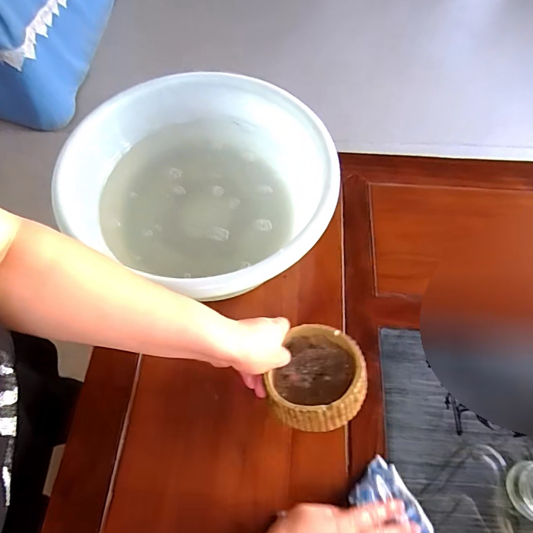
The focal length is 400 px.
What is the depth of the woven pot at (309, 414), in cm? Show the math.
Endpoints: (315, 324), (315, 432)
Actual size ≈ 13.4 cm
Apparent size = 432 − 324 = 108 px
Distance from the camera = focal length × actual size / apparent size = 400 × 13.4 / 108 = 49.6 cm
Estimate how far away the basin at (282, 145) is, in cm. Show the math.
Endpoints: (51, 187), (340, 187)
Actual size ≈ 42.1 cm
Apparent size = 340 − 51 = 289 px
Distance from the camera = focal length × actual size / apparent size = 400 × 42.1 / 289 = 58.3 cm
